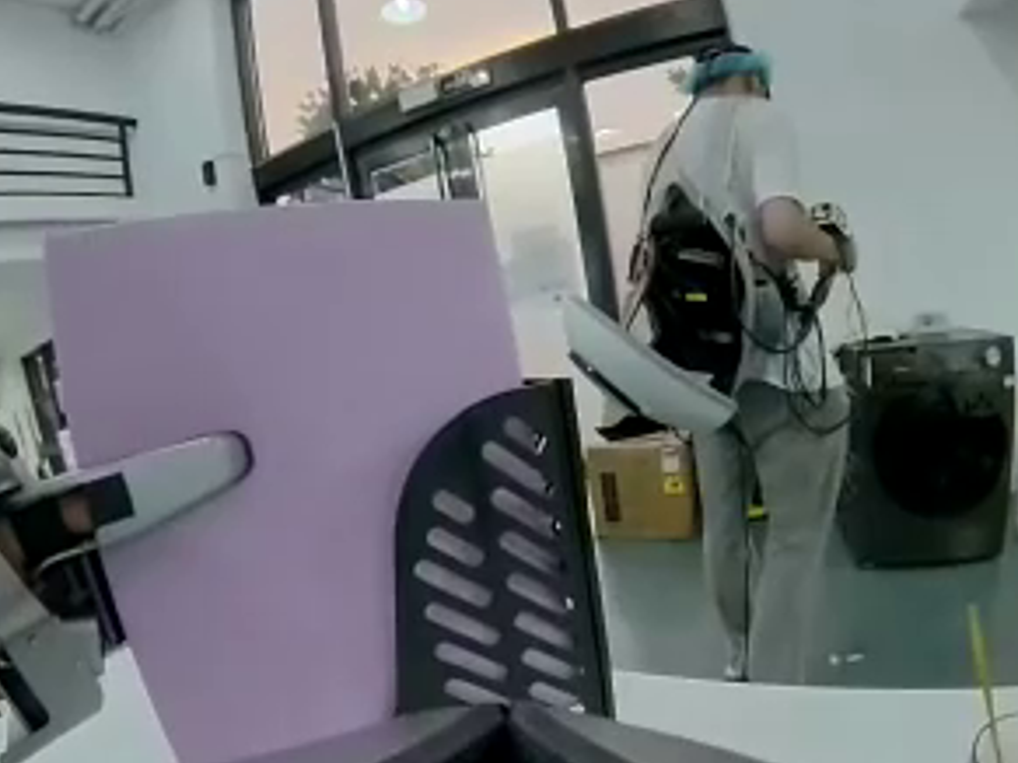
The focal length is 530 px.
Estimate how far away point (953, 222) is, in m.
2.04
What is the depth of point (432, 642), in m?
0.27
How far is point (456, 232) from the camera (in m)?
0.29
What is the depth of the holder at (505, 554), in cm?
29.3
